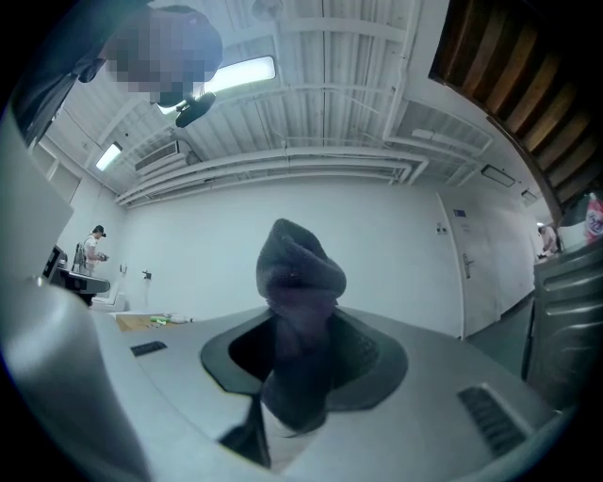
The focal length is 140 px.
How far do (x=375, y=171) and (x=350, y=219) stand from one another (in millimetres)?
764

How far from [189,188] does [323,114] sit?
2237 mm

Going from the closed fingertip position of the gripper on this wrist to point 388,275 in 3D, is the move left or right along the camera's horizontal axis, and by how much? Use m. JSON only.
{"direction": "right", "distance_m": 0.887}

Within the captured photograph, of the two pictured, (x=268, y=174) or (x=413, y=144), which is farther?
(x=268, y=174)

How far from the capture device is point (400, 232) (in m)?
1.500

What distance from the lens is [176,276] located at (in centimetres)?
151.4

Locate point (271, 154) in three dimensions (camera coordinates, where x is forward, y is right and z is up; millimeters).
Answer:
(1401, -361, 910)

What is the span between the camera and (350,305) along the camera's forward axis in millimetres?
1289

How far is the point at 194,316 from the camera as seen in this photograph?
1.329m

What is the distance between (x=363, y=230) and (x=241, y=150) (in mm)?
1911

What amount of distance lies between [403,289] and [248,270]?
168.7 cm

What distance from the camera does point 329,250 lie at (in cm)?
149.0

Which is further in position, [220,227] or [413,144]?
[220,227]

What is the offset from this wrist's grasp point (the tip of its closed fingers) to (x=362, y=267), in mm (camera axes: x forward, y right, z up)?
(1296, 599, -252)

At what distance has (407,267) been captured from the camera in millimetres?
1359

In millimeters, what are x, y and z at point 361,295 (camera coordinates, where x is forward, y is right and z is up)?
(1313, 560, -566)

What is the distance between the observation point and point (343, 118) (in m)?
1.284

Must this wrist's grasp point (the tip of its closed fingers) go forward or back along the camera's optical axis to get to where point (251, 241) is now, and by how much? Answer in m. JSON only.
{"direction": "forward", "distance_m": 1.488}

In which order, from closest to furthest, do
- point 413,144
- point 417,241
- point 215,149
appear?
point 413,144 → point 417,241 → point 215,149

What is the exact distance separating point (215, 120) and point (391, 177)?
2.311 meters

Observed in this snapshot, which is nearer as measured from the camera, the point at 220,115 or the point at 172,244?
the point at 220,115

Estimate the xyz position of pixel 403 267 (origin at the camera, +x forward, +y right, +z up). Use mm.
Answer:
(1364, 1078, -322)

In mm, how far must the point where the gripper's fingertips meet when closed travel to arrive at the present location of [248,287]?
1517

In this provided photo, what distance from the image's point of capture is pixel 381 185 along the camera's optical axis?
1730mm

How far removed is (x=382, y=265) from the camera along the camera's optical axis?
1.396 metres

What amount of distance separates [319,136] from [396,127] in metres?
0.885

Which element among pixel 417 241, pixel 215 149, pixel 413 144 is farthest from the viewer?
pixel 215 149
